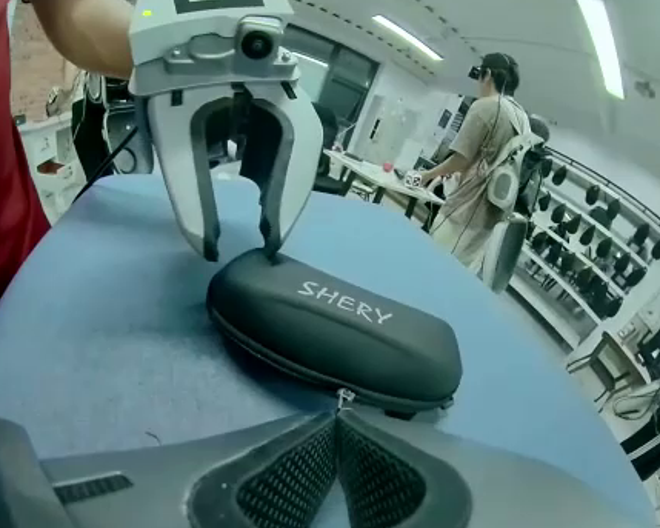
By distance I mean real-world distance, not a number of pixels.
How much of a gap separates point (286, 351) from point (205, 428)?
0.061 meters

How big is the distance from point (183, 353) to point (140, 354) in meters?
0.027

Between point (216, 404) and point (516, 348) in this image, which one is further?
point (516, 348)

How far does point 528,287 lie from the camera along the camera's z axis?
2652 millimetres

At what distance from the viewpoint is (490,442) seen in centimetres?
12.9

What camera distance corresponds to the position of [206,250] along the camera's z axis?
0.112 m

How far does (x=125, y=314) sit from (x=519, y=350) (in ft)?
1.411

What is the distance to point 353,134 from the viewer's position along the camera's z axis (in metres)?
5.092

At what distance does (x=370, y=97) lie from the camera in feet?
14.770

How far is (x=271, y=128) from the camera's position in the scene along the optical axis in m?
0.143

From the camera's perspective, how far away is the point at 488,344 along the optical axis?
241mm

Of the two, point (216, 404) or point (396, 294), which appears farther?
point (396, 294)

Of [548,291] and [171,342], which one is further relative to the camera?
[548,291]

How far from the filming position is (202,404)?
0.104 metres

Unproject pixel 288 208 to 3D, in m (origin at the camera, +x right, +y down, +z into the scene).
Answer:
(-0.023, -0.031, 0.128)

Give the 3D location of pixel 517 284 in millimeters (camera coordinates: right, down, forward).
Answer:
(2549, 201, 2617)

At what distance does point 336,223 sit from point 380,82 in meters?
5.408

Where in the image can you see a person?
(480,168)
